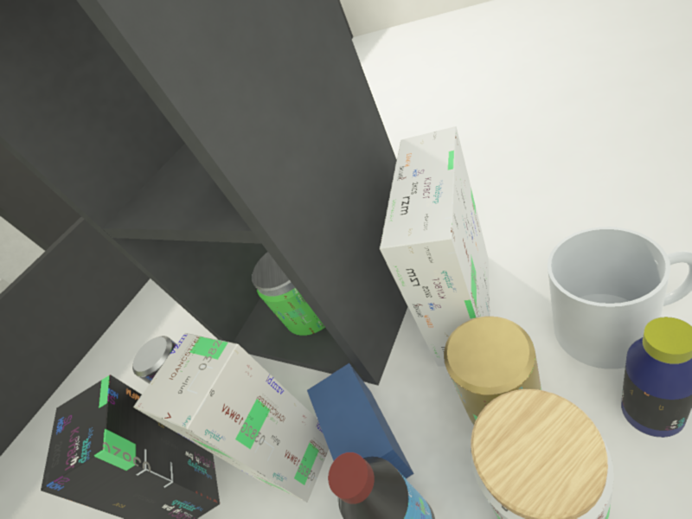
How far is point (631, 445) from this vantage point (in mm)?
359

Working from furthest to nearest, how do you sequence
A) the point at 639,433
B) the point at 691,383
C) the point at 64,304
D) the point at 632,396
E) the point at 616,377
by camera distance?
the point at 64,304, the point at 616,377, the point at 639,433, the point at 632,396, the point at 691,383

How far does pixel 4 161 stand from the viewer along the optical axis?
1711 mm

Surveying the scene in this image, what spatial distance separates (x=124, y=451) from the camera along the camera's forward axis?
0.378 metres

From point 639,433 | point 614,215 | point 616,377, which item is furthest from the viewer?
point 614,215

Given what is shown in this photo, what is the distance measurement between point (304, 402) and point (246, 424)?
0.559 ft

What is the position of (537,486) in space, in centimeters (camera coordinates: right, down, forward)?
(11.3, 13.4, 24.6)

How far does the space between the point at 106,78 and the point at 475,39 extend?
87.1 centimetres

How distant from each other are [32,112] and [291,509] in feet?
1.534

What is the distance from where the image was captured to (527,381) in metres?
0.329

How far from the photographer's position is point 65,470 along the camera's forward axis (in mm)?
359

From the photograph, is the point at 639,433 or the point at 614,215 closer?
the point at 639,433

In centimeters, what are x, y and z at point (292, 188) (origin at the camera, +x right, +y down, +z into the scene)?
(-4.4, -5.9, 34.5)

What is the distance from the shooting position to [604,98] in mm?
679

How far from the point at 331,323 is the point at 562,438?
21.5 cm

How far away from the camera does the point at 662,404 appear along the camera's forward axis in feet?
1.032

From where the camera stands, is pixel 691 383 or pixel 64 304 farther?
pixel 64 304

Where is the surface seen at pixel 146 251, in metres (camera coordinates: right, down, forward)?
(-0.237, -0.010, 0.495)

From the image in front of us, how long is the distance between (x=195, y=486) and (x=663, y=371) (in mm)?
445

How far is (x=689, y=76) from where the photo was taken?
63.4 centimetres

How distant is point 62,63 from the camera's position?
1.351 feet

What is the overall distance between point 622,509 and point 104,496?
45.1 cm
